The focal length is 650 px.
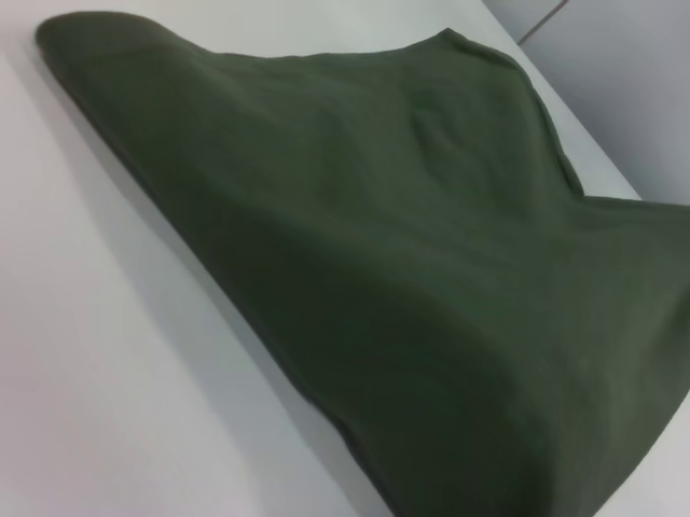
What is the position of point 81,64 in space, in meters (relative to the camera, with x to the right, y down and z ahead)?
(-0.082, -0.064, 0.213)

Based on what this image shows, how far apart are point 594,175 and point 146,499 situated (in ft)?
1.826

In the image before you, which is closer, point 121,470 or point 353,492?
point 121,470

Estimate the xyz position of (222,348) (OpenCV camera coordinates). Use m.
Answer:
(-0.033, 0.025, 0.189)

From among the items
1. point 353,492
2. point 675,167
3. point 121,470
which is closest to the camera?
point 121,470

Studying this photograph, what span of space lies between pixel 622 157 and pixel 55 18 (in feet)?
2.119

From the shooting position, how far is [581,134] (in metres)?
0.668

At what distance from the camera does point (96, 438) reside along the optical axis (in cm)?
14.7

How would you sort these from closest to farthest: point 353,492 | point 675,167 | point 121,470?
point 121,470, point 353,492, point 675,167

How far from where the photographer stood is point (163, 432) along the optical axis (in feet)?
0.524

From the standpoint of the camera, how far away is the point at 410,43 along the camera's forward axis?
46.4cm

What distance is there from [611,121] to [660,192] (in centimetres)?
9.3

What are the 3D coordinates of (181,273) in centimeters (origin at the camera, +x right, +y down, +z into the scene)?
(-4.6, 0.3, 19.5)

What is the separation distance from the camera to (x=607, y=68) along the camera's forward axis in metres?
0.706

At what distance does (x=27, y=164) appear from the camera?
0.592 ft

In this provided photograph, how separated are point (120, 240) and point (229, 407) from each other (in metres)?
0.056

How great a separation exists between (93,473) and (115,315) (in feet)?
0.140

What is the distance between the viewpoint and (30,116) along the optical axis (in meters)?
0.191

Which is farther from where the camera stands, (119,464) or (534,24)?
(534,24)

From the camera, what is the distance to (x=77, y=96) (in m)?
0.211

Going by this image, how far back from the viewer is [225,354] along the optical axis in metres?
0.188

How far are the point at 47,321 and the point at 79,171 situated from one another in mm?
53

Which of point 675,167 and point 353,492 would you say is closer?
point 353,492
